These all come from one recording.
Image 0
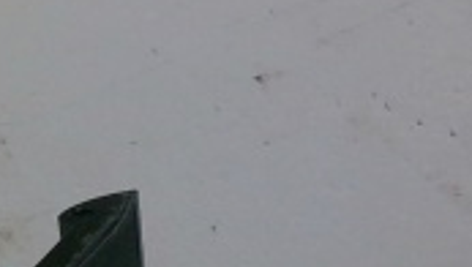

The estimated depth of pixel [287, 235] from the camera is 8.1 inches.
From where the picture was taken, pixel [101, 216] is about 3.8 inches away.
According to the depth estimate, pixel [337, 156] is 9.2 inches from the camera.
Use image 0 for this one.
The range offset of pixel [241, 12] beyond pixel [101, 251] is 9.2 inches.
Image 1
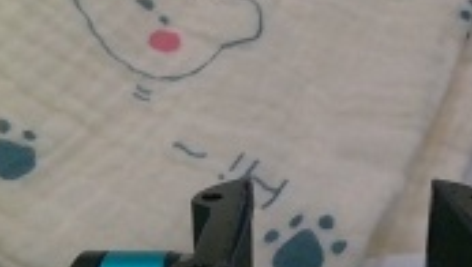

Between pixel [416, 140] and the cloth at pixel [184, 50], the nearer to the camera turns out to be pixel [416, 140].
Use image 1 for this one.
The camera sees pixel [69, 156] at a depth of 4.8 inches.
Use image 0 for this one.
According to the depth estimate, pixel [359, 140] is 9.4 inches from the camera.
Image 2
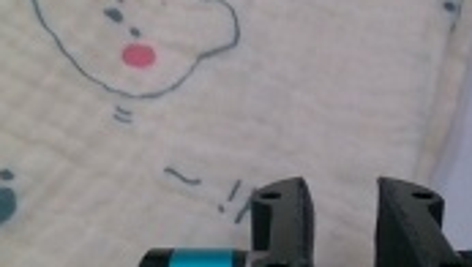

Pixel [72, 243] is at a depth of 4.9 inches.
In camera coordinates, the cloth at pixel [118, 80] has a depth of 5.9 inches.
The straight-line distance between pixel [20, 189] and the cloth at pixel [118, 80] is 1.5 inches.
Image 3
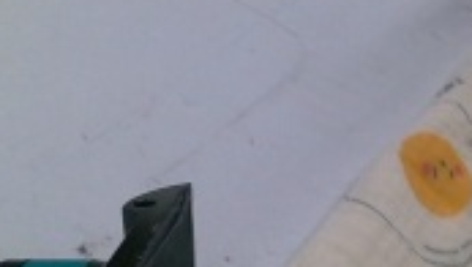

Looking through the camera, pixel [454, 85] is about 10.9 inches away.
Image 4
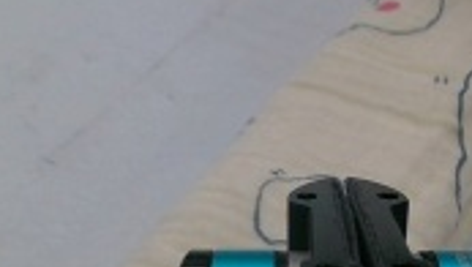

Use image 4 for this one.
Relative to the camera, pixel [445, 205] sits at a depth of 6.4 inches.
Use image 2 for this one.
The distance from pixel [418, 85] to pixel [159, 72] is 2.7 inches.
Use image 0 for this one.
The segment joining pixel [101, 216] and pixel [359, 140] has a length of 6.3 inches.
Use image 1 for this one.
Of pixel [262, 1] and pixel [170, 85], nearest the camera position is pixel [170, 85].
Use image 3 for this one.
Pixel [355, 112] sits 11.1 inches from the camera.
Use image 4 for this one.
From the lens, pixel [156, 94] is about 8.5 inches away.
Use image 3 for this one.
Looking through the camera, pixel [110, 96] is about 11.0 inches away.
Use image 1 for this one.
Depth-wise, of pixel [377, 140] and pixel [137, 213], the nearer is pixel [137, 213].
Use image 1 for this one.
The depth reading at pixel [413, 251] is 4.3 inches.
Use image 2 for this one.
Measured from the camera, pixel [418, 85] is 6.2 inches away.
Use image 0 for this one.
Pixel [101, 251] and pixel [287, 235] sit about 4.9 inches from each other.
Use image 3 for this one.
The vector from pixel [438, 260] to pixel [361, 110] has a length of 3.7 inches.
